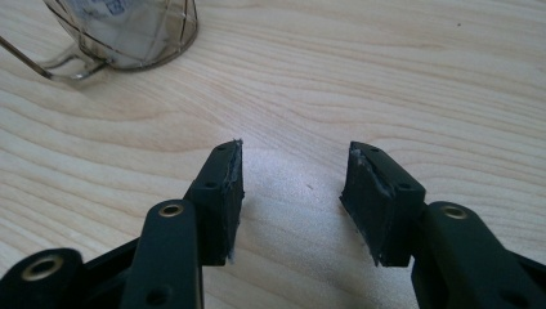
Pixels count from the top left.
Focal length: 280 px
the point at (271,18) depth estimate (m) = 0.18
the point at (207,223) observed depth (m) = 0.07
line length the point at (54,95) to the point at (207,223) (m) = 0.14
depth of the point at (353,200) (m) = 0.10
